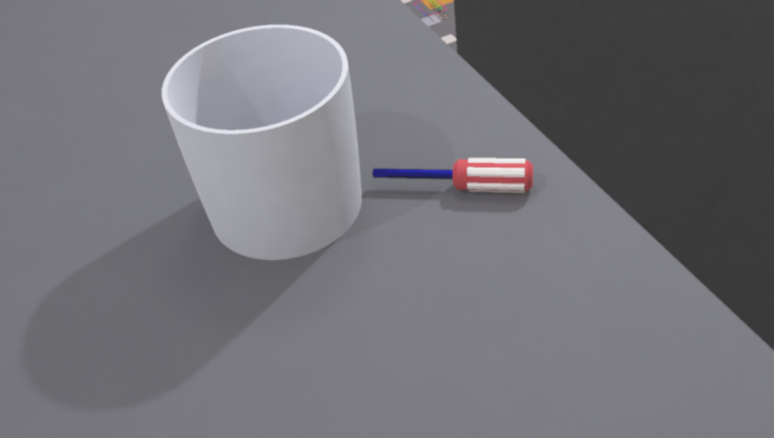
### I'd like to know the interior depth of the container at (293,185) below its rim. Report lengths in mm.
About 104 millimeters.

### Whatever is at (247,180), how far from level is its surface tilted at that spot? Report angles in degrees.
About 88°.

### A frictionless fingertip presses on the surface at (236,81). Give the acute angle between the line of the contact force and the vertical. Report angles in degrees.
About 88°.

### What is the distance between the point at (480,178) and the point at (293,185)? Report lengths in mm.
About 129 millimeters.

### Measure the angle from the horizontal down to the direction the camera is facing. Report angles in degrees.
About 43°.

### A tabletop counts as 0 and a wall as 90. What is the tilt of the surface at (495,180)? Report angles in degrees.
About 67°.

